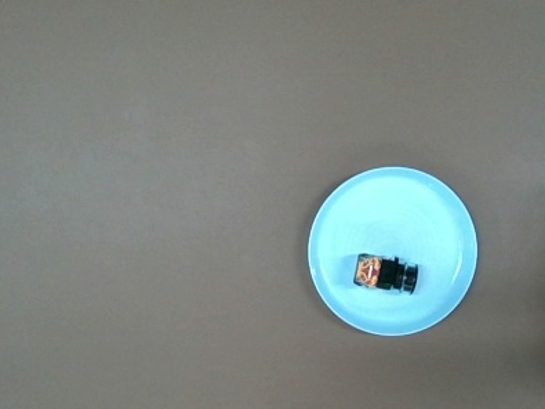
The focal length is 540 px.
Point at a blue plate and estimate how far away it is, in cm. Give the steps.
Position in the image: (388, 212)
Endpoints: (308, 251), (476, 251)
Size in the image = 476 - 308 = 168 px
Real size ≈ 18.6 cm
Depth = focal length * real size / size in the image = 540 * 18.6 / 168 = 59.8 cm
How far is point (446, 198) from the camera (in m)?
0.59
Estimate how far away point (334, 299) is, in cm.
59.9
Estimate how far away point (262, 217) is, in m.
0.60
